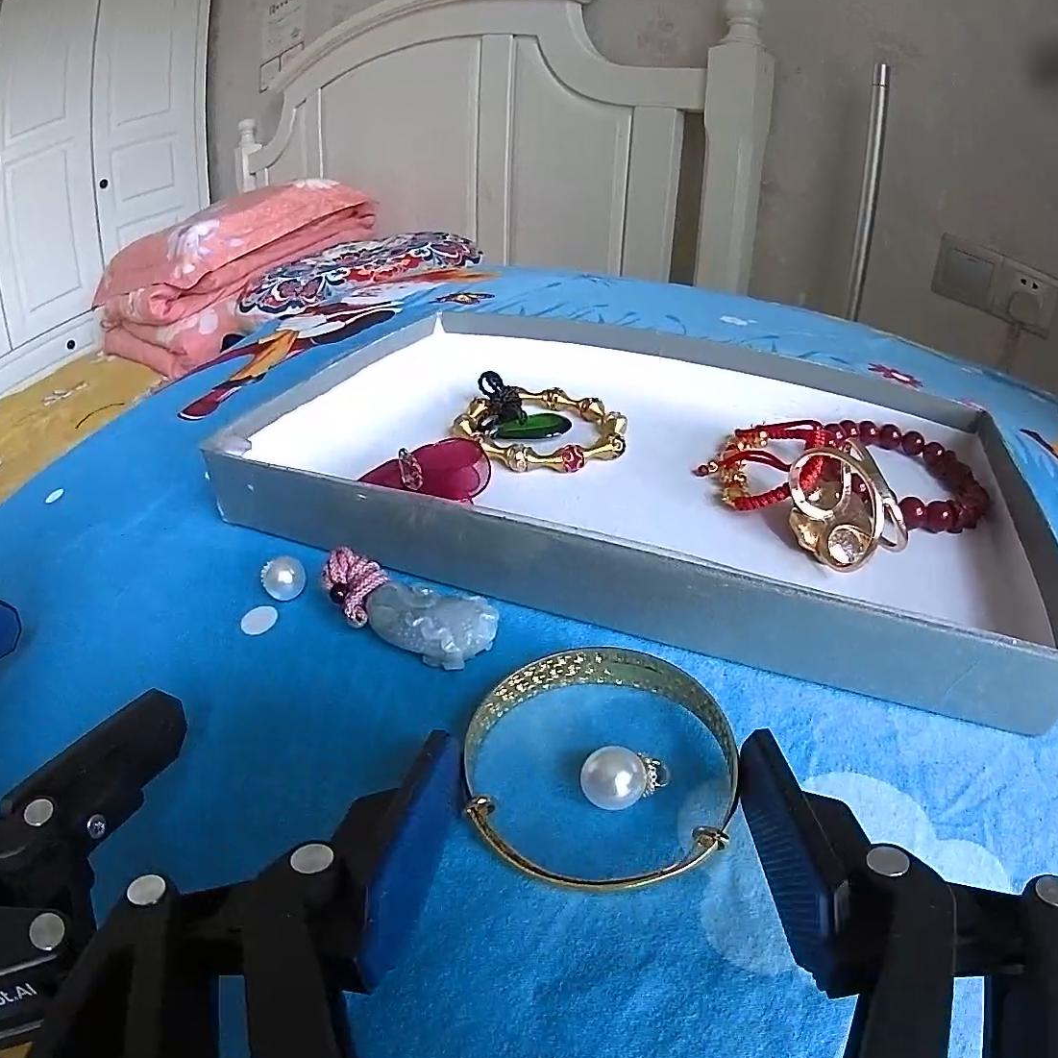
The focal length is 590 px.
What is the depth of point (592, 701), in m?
0.143
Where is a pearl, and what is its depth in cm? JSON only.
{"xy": [616, 777], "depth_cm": 11.6}
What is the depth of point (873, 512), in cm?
15.7
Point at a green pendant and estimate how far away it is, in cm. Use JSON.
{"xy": [536, 426], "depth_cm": 23.2}
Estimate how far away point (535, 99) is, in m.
0.706
